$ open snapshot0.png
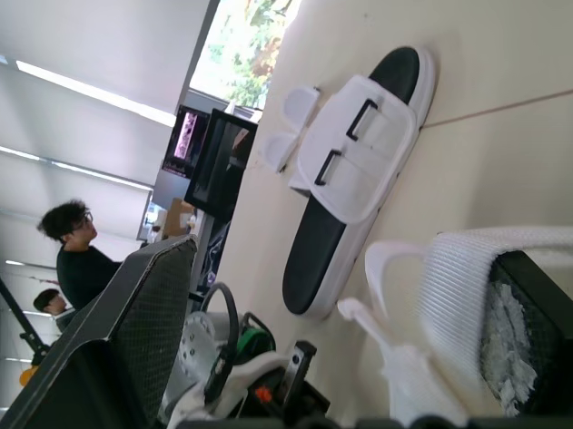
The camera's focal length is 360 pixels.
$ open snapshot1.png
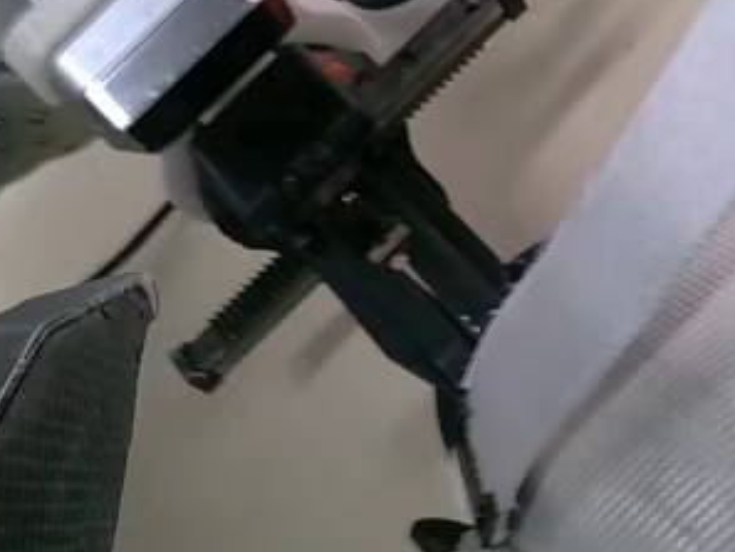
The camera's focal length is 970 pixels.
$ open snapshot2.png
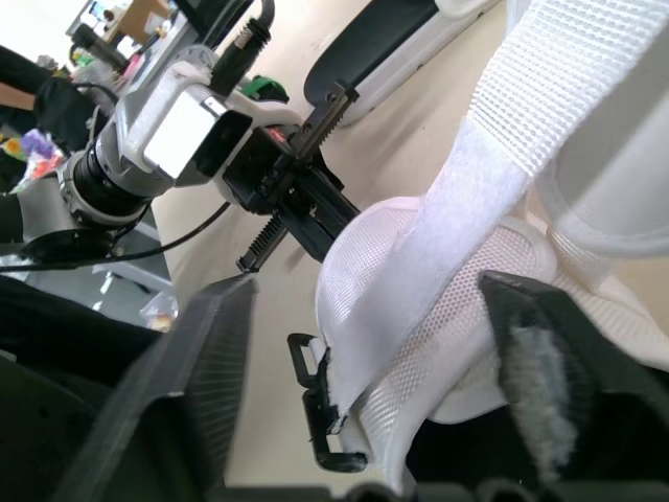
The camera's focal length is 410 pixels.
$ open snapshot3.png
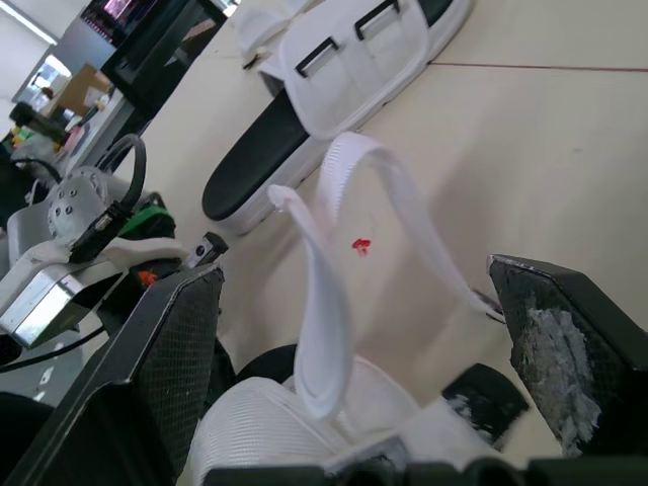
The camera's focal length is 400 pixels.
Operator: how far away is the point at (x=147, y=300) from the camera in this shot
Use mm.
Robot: 74 mm
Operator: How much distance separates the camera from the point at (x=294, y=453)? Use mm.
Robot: 123 mm
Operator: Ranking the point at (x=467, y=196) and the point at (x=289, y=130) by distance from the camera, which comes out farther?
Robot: The point at (x=289, y=130)
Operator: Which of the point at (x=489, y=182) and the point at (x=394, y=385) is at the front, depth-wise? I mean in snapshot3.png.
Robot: The point at (x=394, y=385)
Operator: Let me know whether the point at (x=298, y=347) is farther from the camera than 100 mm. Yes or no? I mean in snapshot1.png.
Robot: Yes
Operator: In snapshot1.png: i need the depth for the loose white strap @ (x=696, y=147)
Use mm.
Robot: 119 mm
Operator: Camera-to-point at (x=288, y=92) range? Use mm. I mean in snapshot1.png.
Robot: 205 mm
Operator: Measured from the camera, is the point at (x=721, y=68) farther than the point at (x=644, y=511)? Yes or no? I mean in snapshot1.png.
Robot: No
